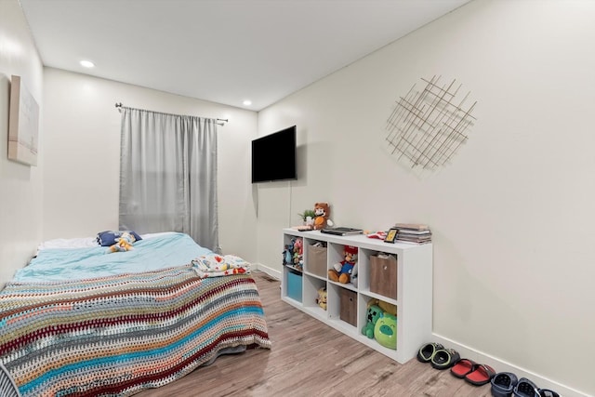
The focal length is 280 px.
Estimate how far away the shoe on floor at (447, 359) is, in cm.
194.5
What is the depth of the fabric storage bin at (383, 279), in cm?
211.7
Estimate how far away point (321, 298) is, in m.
2.820
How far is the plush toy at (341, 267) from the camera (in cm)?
254.1
